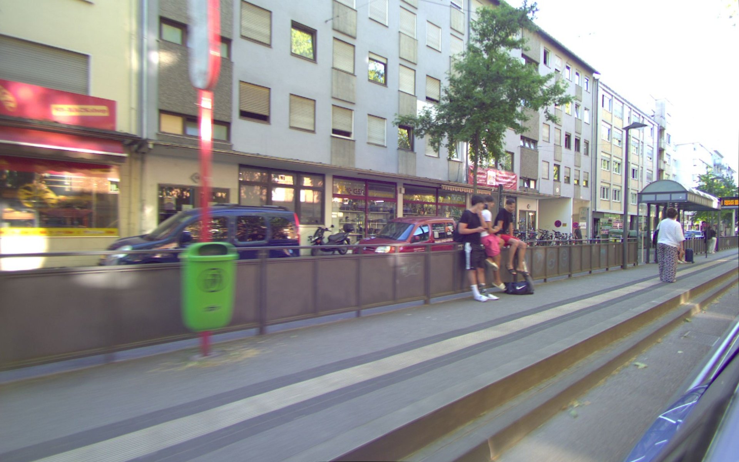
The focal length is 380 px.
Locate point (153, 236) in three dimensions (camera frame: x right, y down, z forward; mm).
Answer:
(-4341, 192, 7862)

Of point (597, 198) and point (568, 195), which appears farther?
point (597, 198)

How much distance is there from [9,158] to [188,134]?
4449 millimetres

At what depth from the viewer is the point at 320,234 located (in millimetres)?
14882

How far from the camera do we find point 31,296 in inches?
118

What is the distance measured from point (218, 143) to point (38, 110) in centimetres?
470

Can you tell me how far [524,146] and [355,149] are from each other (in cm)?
1495

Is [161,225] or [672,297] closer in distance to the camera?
[672,297]

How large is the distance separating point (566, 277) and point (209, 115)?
8.97 m

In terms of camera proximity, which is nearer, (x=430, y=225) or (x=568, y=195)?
(x=430, y=225)

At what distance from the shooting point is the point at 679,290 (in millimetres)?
7146

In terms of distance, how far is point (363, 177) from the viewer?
1729cm

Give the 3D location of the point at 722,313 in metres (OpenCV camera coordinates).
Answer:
(6.35, 1.49, 6.79)

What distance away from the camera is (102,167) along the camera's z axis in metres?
10.9

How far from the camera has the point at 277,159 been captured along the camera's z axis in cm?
1288

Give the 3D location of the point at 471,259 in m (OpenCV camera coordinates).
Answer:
(1.84, 0.54, 6.56)

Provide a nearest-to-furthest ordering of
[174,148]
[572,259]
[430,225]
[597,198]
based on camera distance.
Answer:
1. [572,259]
2. [174,148]
3. [430,225]
4. [597,198]

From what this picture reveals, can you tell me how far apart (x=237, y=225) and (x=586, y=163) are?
3391 centimetres

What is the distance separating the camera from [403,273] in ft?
18.9

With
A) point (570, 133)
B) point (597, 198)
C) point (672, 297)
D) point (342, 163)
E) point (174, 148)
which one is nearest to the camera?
point (672, 297)

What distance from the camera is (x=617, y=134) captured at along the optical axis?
3872 cm

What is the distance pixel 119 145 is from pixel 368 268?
969 centimetres

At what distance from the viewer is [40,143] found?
29.4 ft
